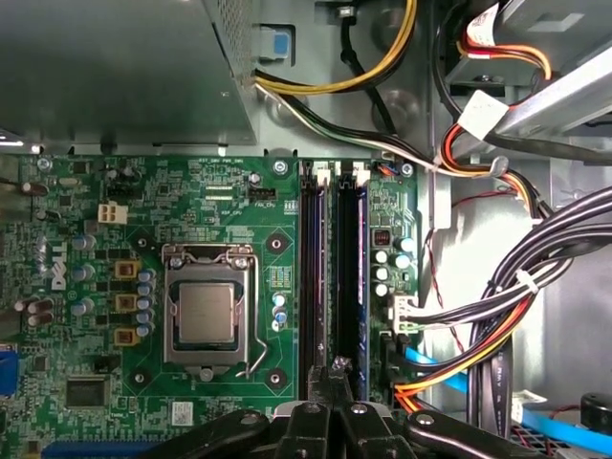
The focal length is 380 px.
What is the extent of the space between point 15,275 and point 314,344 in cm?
17.1

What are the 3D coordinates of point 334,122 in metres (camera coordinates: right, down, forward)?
(0.018, -0.067, 0.227)

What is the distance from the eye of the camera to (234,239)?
213 millimetres

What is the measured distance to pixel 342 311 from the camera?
20.7 centimetres

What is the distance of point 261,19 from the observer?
9.05 inches

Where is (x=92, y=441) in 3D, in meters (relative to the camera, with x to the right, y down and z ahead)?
(-0.117, 0.114, 0.206)

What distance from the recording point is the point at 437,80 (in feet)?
0.534

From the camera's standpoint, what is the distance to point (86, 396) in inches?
8.13

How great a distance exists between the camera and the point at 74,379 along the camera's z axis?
20.7 centimetres

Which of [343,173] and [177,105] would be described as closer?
[177,105]

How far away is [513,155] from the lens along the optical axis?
199mm

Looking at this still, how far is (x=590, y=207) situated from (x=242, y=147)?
0.569 ft

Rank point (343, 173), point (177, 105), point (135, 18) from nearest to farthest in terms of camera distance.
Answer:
point (135, 18)
point (177, 105)
point (343, 173)

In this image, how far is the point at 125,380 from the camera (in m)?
0.209

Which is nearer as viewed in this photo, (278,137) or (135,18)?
(135,18)

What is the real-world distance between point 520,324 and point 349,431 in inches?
7.34

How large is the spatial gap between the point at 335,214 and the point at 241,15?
106mm
